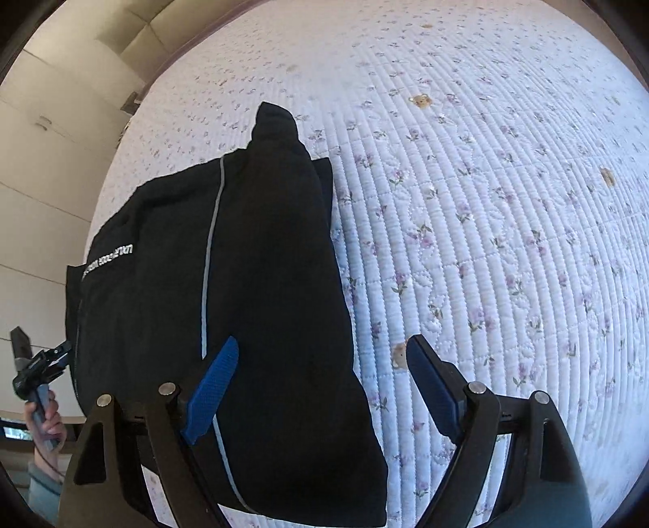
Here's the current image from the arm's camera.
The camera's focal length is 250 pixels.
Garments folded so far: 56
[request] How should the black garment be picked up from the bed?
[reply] Pinch a fabric edge and lift gently
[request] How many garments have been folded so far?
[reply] 56 garments
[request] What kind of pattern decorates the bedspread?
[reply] Small floral sprigs
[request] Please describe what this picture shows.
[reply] A gripper with two blue-padded jaws is positioned above a bed on which a dark garment lies, while a hand holding another device is visible at the left edge.
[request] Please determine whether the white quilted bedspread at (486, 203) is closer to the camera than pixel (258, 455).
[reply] no
